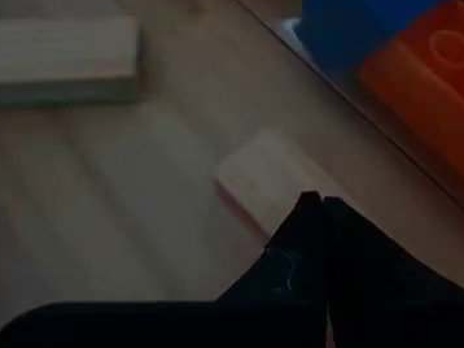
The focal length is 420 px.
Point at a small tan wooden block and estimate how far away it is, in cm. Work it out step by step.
Location: (268, 172)
Edge pixels: (256, 221), (314, 163)
Size in the image = sqrt((314 - 256)**2 + (221 - 163)**2) = 82 px
True size ~ 2.4 cm
Depth = focal length * true size / size in the image = 420 * 2.4 / 82 = 12.3 cm
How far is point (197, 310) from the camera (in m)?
0.035
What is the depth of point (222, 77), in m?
0.152
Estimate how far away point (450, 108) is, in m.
0.112
